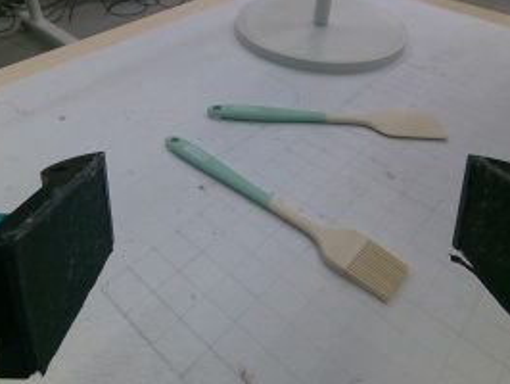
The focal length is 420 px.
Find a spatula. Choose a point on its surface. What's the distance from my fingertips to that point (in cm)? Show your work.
Where the fingertips would meet: pixel (277, 180), depth ~ 11.4 cm
Spatula: pixel (353, 254), depth ~ 25.6 cm
Ahead = object depth - fingertip depth = 25.6 - 11.4 = 14.2 cm
Right of the fingertips ~ 5.9 cm
Down from the fingertips ~ 5.5 cm
Distance = sqrt(ahead**2 + right**2 + down**2) = sqrt(14.2**2 + 5.9**2 + 5.5**2) = 16.3 cm
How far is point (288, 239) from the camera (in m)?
0.274
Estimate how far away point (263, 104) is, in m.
0.392
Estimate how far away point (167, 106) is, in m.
0.386
